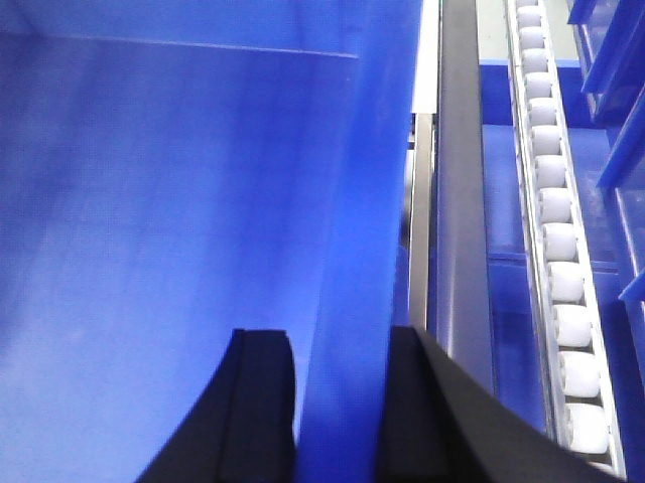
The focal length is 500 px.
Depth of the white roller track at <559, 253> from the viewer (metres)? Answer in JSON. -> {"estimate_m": 0.409}
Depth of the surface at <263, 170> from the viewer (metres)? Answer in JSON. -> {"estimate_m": 0.297}
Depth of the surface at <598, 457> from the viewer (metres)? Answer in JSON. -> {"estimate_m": 0.317}
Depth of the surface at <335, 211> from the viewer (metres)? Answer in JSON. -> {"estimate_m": 0.117}
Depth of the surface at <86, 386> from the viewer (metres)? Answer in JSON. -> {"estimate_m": 0.257}
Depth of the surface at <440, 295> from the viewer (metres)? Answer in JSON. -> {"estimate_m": 0.352}
